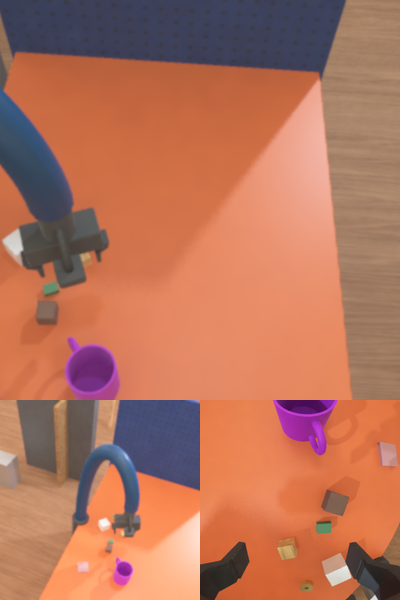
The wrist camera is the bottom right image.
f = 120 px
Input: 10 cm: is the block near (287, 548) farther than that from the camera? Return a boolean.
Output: True
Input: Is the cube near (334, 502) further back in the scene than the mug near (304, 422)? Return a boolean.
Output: True
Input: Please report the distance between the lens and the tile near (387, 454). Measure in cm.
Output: 18 cm
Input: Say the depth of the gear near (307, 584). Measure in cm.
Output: 22 cm
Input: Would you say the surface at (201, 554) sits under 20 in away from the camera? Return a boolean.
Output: True
